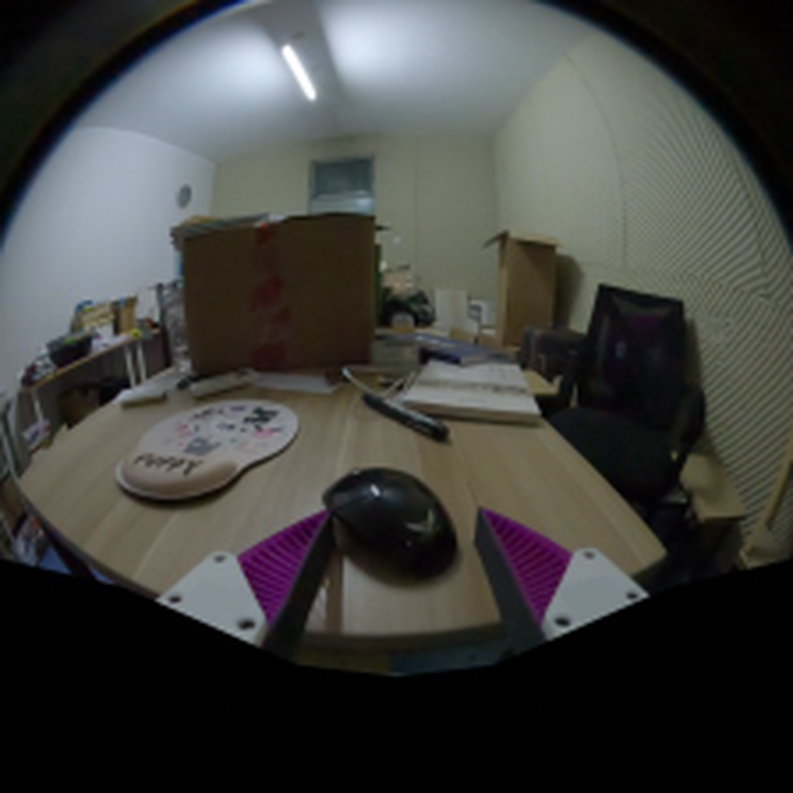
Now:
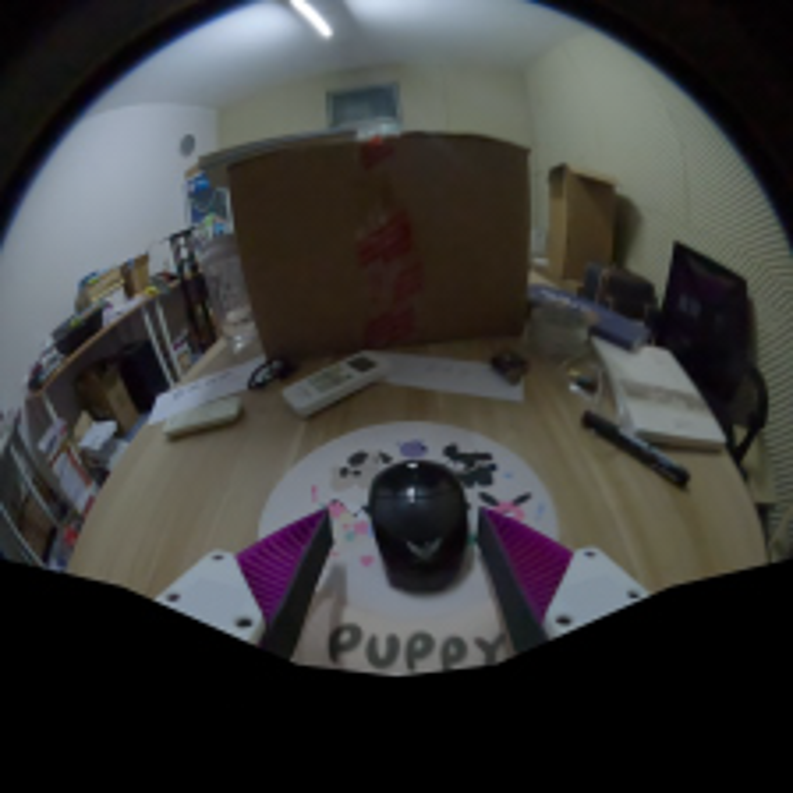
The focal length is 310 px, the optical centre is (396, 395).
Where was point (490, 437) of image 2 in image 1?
[289, 406]
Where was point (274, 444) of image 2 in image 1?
[174, 407]
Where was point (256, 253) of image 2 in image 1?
[192, 299]
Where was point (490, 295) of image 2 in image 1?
[340, 331]
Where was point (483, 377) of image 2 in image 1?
[315, 382]
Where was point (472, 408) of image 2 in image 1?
[291, 395]
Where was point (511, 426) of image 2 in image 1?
[308, 403]
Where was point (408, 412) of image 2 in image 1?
[252, 396]
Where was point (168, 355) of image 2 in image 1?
hidden
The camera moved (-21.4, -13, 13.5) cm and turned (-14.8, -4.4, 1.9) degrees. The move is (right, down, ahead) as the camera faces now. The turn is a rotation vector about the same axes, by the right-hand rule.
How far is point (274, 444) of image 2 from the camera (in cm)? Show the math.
Same point in image 1: (174, 407)
Lens distortion: too large to triangulate
Estimated depth ≈ 30.6 cm
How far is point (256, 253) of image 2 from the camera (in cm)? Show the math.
Same point in image 1: (192, 299)
Lens distortion: too large to triangulate
Estimated depth ≈ 35.8 cm
